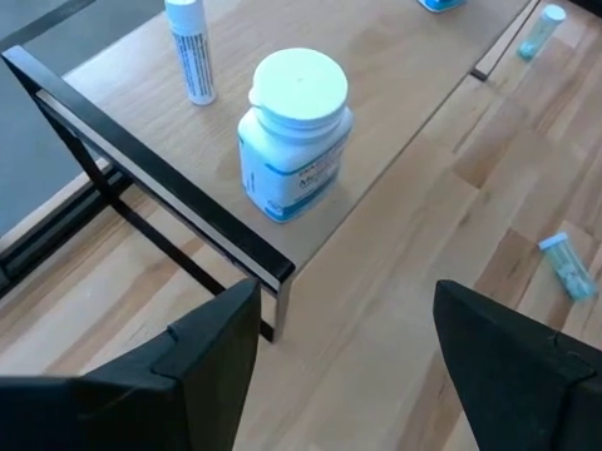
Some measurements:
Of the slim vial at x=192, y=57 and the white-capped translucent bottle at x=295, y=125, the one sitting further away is the slim vial.
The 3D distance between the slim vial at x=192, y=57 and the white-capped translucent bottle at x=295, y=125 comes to 102mm.
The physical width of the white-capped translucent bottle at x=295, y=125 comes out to 49mm.
